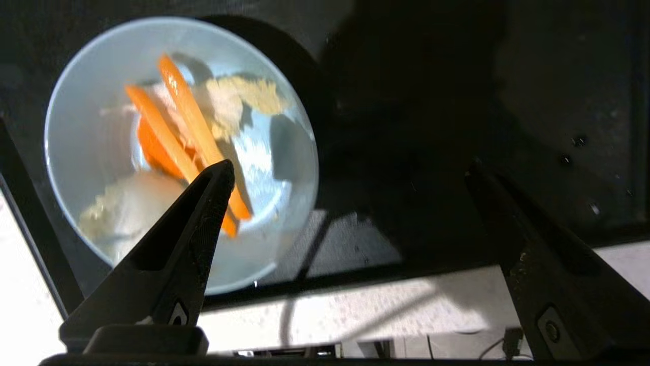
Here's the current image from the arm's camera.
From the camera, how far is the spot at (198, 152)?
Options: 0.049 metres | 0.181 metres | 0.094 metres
0.181 metres
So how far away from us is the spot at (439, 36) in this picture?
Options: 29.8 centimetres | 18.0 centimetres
18.0 centimetres
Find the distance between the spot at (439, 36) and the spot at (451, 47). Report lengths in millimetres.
9 millimetres
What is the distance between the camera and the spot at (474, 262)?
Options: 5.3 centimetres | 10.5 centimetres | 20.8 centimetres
20.8 centimetres
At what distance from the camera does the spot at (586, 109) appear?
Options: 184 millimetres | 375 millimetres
184 millimetres
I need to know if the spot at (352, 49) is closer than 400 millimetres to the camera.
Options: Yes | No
Yes
